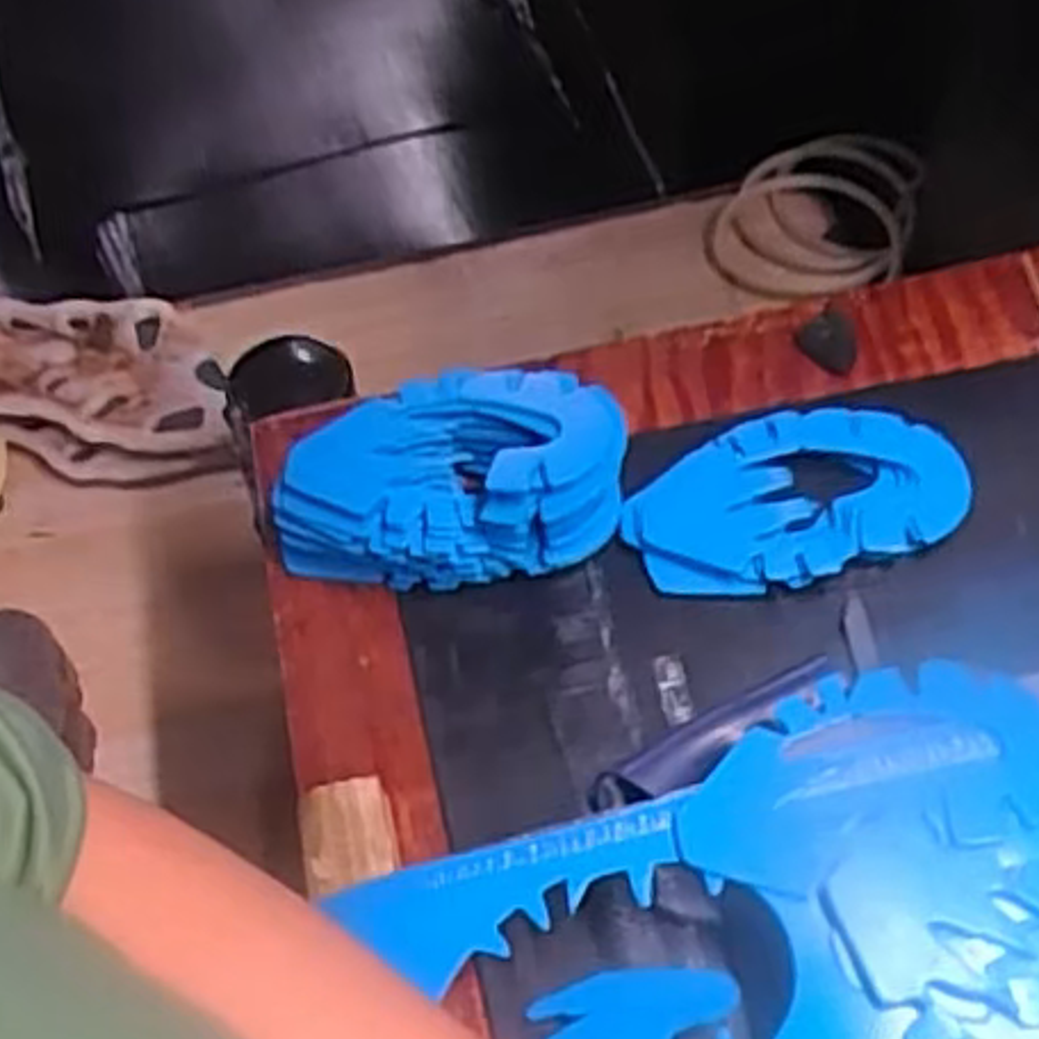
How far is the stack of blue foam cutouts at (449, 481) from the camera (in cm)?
54.7
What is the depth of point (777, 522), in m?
0.536
